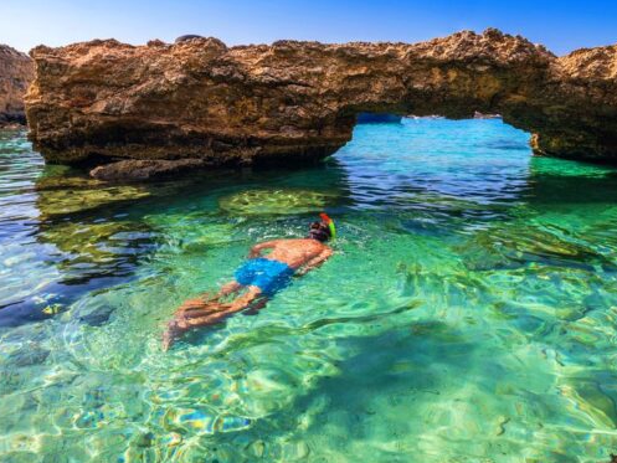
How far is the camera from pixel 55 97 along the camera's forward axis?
33.9 feet

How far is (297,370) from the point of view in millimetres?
3167

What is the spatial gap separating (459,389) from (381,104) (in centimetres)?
876

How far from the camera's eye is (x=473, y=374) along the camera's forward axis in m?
3.22

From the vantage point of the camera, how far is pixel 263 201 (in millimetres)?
8434

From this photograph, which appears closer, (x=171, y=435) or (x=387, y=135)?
(x=171, y=435)

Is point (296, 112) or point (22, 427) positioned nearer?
point (22, 427)

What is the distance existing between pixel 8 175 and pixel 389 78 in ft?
35.1

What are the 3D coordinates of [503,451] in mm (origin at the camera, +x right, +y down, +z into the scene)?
(1082, 1233, 2561)

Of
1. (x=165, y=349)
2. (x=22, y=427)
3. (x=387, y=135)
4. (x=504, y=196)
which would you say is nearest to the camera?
(x=22, y=427)

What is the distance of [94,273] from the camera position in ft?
15.4

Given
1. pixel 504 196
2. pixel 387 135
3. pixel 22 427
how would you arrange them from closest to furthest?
pixel 22 427, pixel 504 196, pixel 387 135

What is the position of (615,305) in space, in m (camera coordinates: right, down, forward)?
(2.87, 0.70, 4.36)

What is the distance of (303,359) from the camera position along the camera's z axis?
3.30 meters

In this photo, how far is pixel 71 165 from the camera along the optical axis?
483 inches

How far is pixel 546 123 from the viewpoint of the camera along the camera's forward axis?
41.2ft

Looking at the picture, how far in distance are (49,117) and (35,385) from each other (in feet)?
33.0

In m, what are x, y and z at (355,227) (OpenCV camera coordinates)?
(0.73, -0.07, 6.88)

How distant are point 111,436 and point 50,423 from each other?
433mm

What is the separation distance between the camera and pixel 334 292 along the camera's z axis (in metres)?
4.46

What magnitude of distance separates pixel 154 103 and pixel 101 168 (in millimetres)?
2149

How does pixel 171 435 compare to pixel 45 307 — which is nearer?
pixel 171 435

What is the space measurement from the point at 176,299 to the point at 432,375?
2440 millimetres
